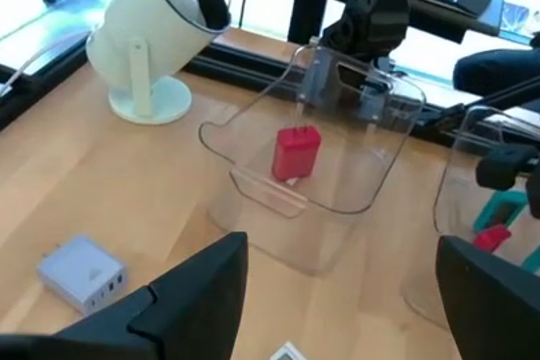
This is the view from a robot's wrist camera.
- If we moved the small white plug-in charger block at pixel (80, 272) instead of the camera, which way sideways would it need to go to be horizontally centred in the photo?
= right
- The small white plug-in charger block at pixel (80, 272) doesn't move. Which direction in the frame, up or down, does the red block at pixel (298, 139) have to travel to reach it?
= down
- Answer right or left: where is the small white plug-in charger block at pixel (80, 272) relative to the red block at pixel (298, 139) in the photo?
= left
